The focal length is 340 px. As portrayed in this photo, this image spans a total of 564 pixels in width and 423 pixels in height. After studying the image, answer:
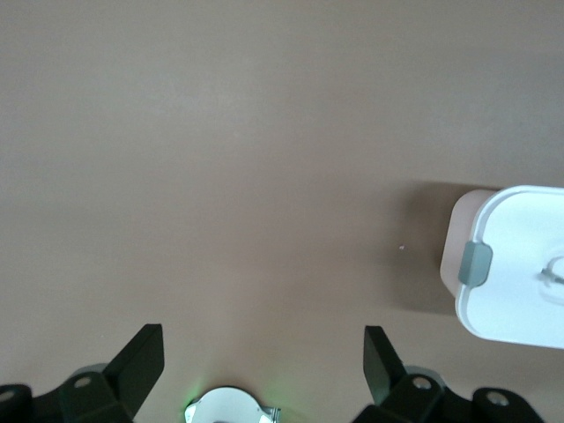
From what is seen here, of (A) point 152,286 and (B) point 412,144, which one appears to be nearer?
(B) point 412,144

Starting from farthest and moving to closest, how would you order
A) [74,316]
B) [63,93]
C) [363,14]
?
[74,316] → [63,93] → [363,14]

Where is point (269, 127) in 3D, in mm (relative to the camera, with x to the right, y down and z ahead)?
(-28, -159, 616)

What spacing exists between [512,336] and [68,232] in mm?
805

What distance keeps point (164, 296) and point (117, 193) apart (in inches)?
8.85

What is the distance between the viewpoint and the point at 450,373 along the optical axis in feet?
2.306

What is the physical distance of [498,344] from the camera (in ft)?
2.241

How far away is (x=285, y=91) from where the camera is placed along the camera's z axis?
0.602 metres

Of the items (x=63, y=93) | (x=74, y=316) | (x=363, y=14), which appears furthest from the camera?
(x=74, y=316)

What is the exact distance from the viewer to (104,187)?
0.652 meters

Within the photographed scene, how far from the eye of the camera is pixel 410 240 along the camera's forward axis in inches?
25.50

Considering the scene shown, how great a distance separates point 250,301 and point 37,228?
1.476 ft

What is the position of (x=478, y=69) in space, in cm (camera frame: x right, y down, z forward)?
(33.1, -25.1, 58.1)

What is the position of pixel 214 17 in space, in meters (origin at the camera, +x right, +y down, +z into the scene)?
(-0.120, -0.340, 0.581)

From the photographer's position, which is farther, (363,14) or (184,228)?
(184,228)

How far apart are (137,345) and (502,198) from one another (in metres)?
0.502

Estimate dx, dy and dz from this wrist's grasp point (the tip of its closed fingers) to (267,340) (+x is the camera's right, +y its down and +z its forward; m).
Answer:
(-0.026, 0.197, 0.541)

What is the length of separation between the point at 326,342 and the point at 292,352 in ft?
0.247

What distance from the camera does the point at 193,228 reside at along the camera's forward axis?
26.05 inches

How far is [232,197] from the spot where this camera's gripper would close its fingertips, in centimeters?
49.8

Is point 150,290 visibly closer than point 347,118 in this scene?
No

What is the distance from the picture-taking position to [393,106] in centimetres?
59.9

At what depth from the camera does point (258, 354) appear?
2.339ft

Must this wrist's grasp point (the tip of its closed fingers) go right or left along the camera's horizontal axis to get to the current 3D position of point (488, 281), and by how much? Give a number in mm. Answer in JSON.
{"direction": "right", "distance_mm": 307}

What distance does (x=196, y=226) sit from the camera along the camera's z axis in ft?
2.165

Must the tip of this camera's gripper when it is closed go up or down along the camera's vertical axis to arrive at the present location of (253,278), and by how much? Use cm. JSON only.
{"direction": "down", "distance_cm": 6.4}

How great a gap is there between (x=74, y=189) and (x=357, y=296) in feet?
1.934
